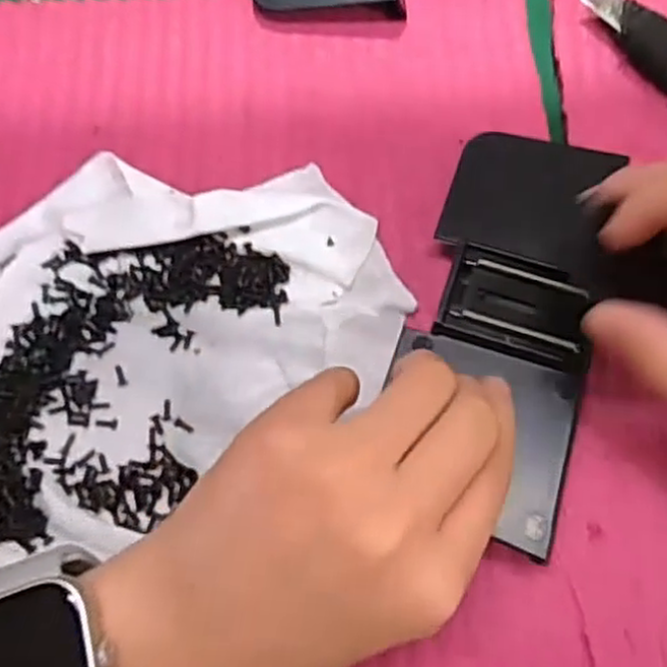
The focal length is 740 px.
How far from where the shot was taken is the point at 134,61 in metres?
0.35

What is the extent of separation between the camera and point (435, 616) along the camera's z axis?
0.682 feet

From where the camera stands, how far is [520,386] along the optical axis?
0.28 meters

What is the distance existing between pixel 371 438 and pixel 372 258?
0.12 metres

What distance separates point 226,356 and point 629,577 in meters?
0.17

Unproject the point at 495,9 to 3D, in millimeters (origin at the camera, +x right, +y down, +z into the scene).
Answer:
(81, -164, 348)

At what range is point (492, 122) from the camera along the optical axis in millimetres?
336

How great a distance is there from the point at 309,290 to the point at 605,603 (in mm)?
162

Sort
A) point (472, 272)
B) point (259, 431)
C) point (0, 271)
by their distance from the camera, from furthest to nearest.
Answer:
point (0, 271) > point (472, 272) > point (259, 431)

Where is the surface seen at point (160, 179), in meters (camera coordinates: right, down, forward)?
(-0.076, -0.070, 0.333)

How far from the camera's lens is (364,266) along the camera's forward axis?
0.31 m

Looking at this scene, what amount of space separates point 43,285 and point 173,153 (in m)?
0.08

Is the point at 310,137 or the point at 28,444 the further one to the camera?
the point at 310,137

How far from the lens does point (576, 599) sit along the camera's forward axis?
281 mm

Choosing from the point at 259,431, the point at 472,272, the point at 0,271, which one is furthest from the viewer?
the point at 0,271

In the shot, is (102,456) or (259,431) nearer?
(259,431)

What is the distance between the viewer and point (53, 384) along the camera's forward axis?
0.31 meters

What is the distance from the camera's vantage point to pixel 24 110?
34.7 cm

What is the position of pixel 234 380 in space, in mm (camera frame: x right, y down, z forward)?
(-38, 16, 306)

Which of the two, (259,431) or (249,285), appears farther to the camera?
(249,285)

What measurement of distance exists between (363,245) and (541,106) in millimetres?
113

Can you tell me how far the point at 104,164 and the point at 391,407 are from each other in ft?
0.61

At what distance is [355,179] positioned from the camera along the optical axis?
331 millimetres
